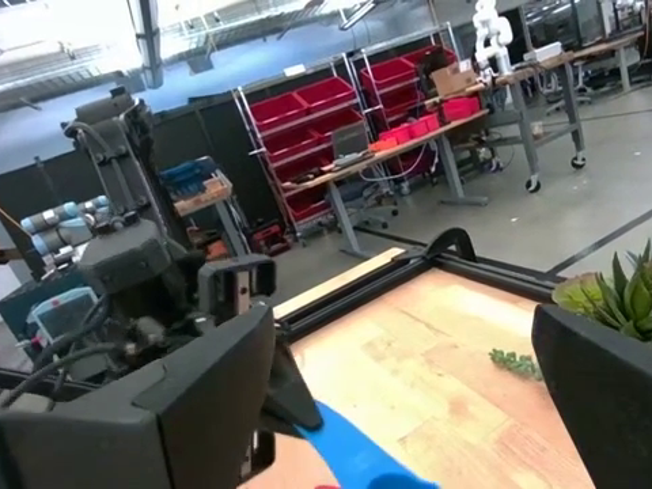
Question: Side offset from my fingertips to the plant at column 648, row 304? Roughly is fine.
Answer: right by 20 cm

Question: 14 cm forward along the gripper axis — would that still leave it short of the plant at column 648, row 304? Yes or no?
Answer: yes

